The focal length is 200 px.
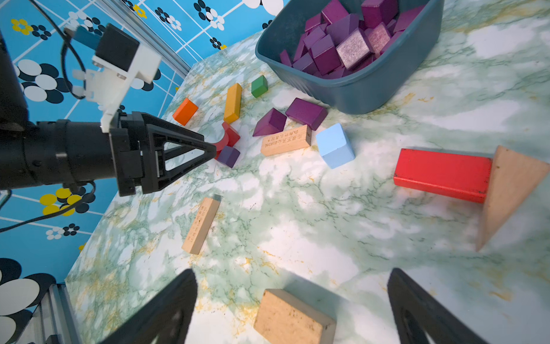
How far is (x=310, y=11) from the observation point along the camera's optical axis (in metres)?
0.332

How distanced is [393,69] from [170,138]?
24.3 centimetres

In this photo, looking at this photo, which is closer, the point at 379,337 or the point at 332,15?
the point at 379,337

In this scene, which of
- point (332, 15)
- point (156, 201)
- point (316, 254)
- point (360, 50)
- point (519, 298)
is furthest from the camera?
point (156, 201)

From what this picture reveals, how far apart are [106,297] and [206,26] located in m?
0.645

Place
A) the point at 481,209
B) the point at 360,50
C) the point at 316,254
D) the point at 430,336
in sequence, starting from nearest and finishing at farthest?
the point at 430,336 → the point at 481,209 → the point at 316,254 → the point at 360,50

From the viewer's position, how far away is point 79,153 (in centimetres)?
19.9

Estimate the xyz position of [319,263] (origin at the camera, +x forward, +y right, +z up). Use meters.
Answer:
(0.189, 0.043, -0.081)

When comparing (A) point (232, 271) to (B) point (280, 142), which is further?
(B) point (280, 142)

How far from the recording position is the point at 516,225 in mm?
125

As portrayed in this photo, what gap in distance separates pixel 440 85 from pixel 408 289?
20.9 centimetres

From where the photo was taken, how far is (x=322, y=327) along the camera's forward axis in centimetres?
14.1

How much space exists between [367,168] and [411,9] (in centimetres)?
19.2

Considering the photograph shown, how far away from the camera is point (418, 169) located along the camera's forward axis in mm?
159

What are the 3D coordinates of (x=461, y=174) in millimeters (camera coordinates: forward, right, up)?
(141, 141, -2)

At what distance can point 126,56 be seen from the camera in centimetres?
19.7

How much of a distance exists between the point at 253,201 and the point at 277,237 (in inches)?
2.48

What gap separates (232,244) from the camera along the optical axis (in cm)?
25.8

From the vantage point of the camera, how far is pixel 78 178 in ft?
0.680

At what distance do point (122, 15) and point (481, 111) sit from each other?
87.0 cm

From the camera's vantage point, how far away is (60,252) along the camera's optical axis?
1.878 ft

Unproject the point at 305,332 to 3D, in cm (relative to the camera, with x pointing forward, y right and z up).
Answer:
(14.5, 2.3, -10.9)

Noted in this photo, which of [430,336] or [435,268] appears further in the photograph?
[435,268]
